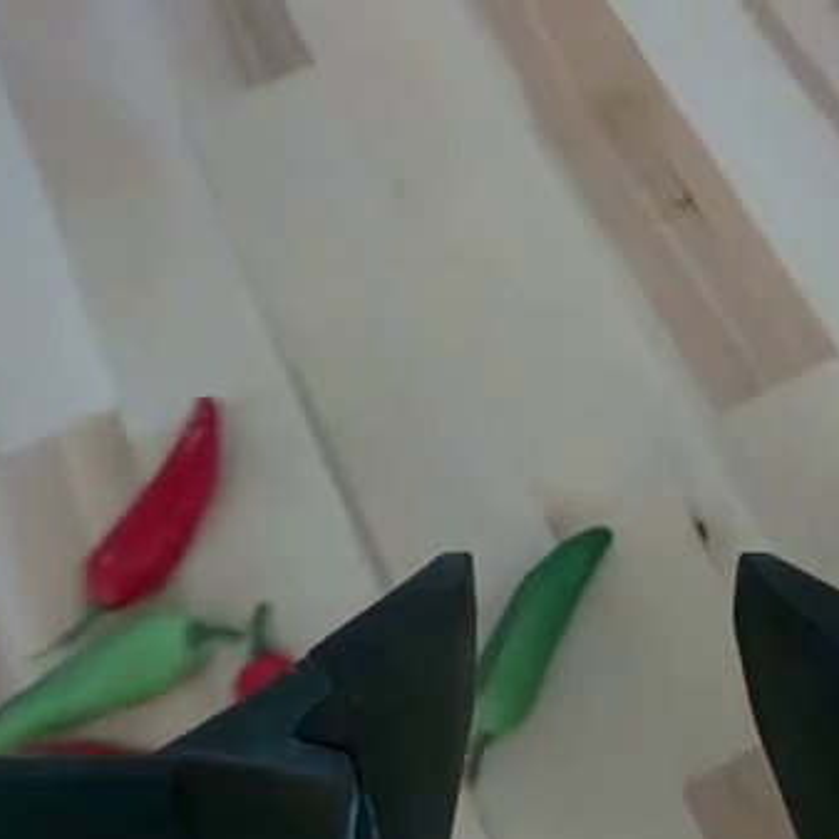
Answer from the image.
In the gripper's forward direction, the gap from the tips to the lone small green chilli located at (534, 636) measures 6.0 cm.
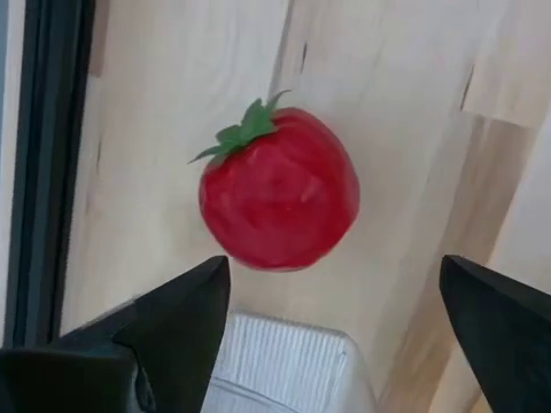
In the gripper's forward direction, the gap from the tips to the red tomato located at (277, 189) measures 3.0 cm.
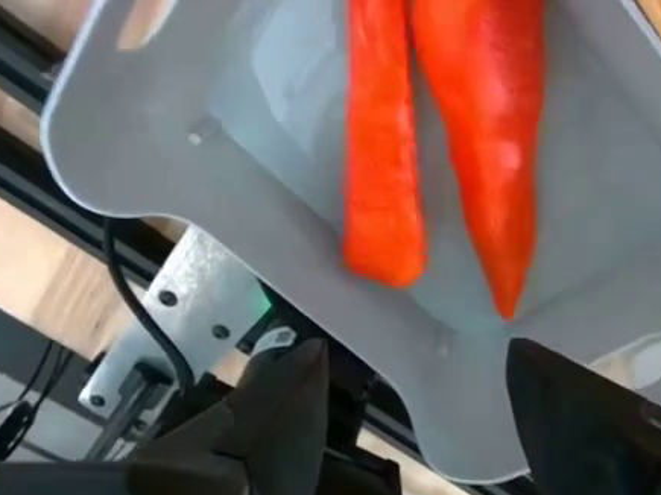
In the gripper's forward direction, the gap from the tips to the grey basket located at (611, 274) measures 10.8 cm.
